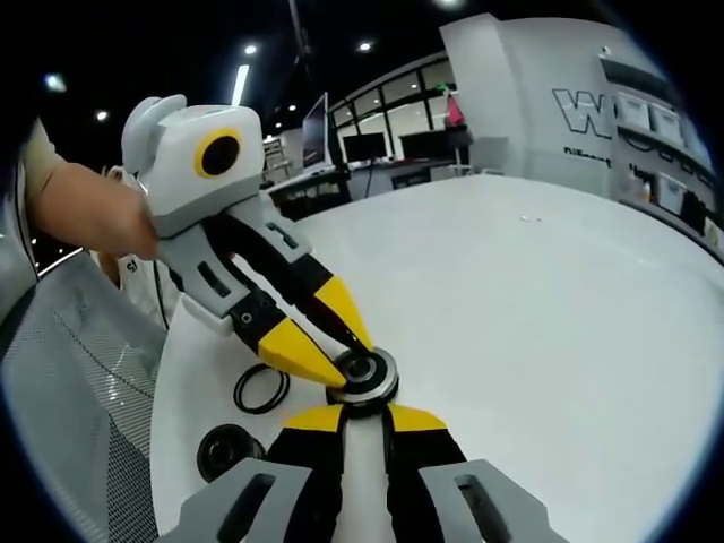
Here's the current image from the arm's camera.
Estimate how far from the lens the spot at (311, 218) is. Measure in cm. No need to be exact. 56
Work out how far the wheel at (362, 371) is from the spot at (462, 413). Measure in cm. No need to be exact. 6
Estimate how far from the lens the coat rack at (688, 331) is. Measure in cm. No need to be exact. no coat rack visible
